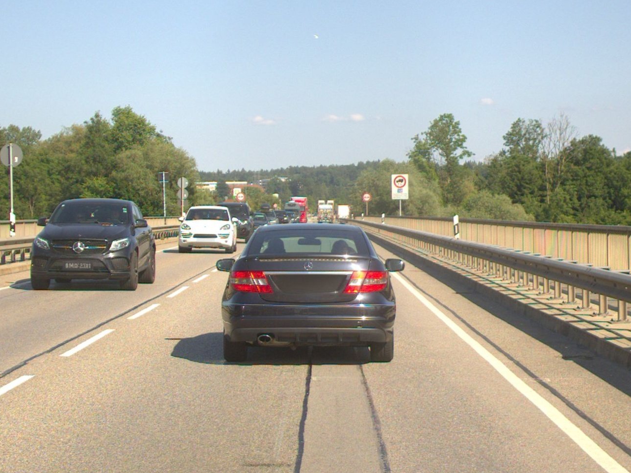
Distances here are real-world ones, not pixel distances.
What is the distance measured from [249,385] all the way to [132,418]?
2.91 m

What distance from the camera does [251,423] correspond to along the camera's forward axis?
1215 centimetres

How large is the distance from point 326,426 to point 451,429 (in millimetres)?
900

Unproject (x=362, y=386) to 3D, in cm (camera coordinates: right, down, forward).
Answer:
(41, 130, 1470)

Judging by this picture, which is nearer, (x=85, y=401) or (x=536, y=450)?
(x=536, y=450)

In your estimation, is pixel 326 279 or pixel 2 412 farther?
pixel 326 279

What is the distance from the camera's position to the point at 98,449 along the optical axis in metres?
10.7

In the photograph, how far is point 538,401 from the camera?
1357 centimetres

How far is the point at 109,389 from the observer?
14275mm

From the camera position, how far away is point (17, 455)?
10.5 meters

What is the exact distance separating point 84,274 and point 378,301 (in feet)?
54.3

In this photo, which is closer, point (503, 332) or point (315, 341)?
point (315, 341)

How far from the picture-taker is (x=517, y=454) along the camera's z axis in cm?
1057

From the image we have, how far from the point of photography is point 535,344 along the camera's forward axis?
63.4 feet

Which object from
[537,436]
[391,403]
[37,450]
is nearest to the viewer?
[37,450]

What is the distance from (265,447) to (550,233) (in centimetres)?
2612

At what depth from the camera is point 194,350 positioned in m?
18.4

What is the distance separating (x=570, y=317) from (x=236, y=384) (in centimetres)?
805

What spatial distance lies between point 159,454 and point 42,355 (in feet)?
24.1

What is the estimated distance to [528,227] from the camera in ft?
134

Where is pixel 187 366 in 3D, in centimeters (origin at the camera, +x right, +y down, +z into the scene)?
(-125, 127, 1644)

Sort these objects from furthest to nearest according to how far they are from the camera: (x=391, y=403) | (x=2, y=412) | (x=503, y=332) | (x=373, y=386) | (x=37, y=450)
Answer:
(x=503, y=332)
(x=373, y=386)
(x=391, y=403)
(x=2, y=412)
(x=37, y=450)

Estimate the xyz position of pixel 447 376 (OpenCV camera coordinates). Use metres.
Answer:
(1.22, 1.28, 15.52)
